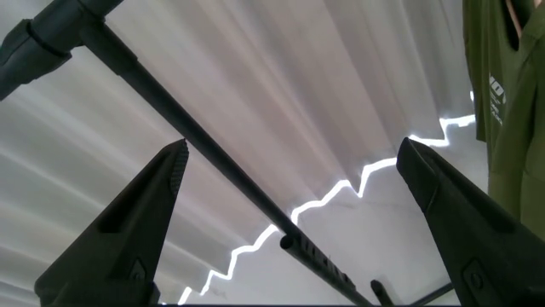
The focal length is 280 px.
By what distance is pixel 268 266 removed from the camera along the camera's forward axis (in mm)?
1315

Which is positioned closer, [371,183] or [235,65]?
[235,65]

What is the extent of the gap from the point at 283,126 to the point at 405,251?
663 mm

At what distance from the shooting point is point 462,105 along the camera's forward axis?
1185 mm

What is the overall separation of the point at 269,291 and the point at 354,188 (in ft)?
2.023

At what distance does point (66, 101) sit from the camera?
775 mm

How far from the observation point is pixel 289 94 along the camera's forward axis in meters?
1.000

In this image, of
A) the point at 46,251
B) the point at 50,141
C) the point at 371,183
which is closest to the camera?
the point at 50,141

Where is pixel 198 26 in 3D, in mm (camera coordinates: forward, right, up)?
(803, -204, 379)

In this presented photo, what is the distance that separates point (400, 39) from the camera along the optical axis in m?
0.966

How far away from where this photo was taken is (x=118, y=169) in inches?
37.77

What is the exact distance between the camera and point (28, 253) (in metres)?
1.013

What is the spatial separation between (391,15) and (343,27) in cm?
17.4

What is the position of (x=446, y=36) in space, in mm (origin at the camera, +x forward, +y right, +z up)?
(1009, 667, 447)

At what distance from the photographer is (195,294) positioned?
1.431 metres

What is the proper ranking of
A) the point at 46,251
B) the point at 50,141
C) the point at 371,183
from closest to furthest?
the point at 50,141 < the point at 46,251 < the point at 371,183

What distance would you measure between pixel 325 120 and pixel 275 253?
2.261ft

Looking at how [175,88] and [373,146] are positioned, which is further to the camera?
[373,146]

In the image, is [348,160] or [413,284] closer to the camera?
[413,284]

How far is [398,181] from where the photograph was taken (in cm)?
122.6

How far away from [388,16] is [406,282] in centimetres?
92.4

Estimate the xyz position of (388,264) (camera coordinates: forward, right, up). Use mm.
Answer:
(1032, 457, -413)

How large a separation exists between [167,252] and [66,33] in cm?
114.9
